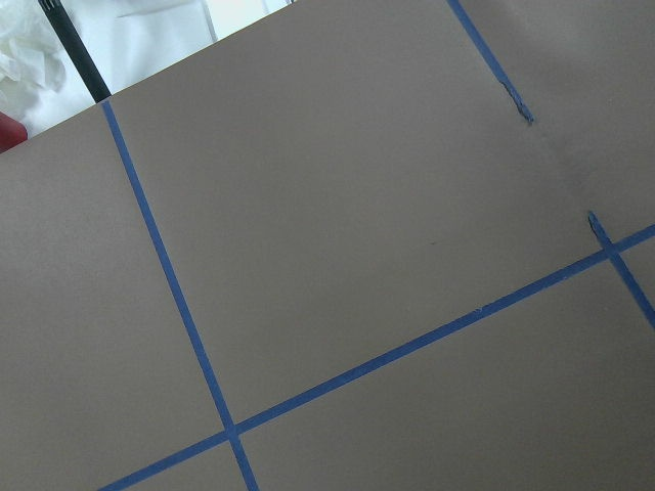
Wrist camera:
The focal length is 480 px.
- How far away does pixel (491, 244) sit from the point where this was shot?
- ~46 cm.
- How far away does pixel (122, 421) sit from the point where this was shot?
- ~48 cm.
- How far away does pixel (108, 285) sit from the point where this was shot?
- ~51 cm.
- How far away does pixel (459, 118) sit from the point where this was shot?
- ~49 cm.
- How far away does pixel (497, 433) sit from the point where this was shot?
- ~43 cm.
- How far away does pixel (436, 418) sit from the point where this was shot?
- ~44 cm.
